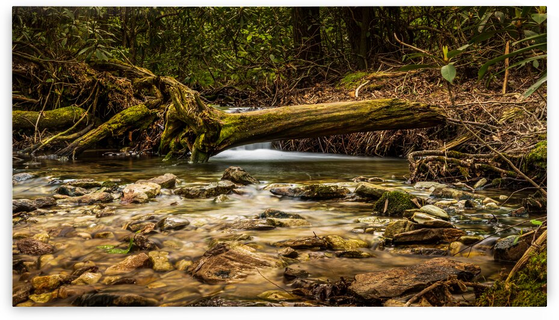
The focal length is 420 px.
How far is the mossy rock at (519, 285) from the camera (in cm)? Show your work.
Opposite edges: (475, 300), (547, 300)
Real size ≈ 34.6 cm
Size in pixels = 547 − 475 = 72 px
Distance = focal length × real size ÷ size in pixels = 420 × 34.6 ÷ 72 = 201.8 cm
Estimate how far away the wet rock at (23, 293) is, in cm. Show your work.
Opposite edges: (30, 285), (12, 306)
Real size ≈ 14.4 cm
Size in pixels = √((30 − 12)² + (306 − 285)²) = 28 px
Distance = focal length × real size ÷ size in pixels = 420 × 14.4 ÷ 28 = 216.0 cm
